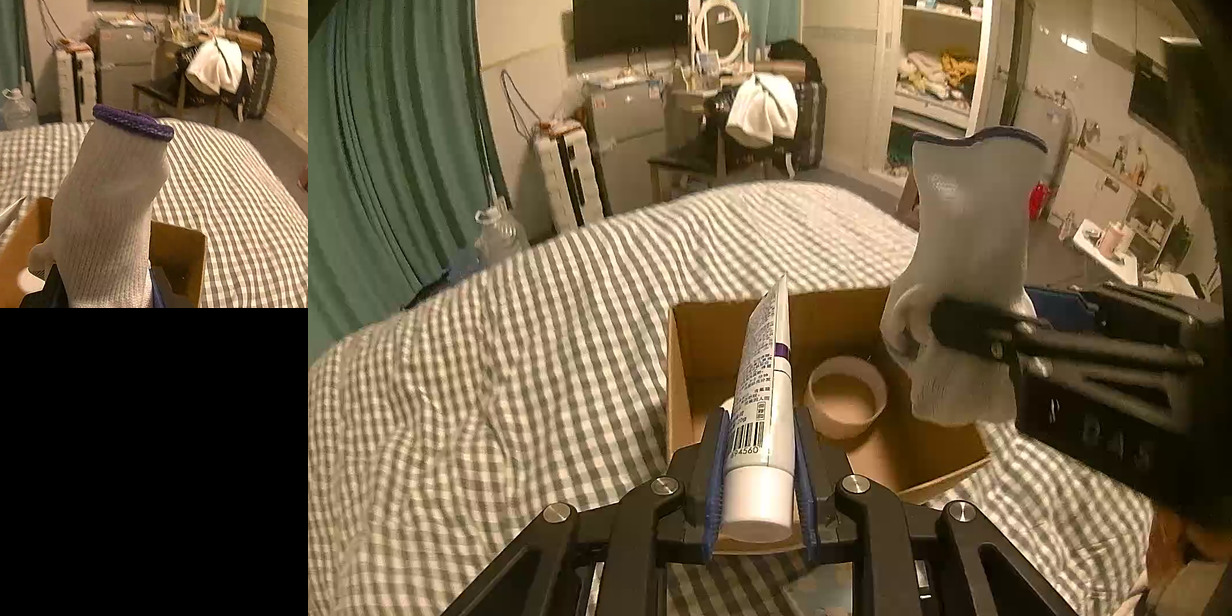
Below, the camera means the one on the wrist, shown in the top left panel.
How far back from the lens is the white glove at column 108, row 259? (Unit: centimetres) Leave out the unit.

8.0

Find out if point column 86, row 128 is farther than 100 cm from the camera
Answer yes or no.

No.

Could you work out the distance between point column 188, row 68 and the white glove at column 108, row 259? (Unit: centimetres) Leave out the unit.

129.1

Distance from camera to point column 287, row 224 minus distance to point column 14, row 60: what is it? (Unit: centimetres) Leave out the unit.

-150.3

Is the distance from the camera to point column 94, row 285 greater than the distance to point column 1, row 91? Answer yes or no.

No.

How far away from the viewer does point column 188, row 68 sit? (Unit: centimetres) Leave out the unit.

126.8

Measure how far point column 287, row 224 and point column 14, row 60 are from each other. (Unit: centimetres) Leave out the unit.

229.7

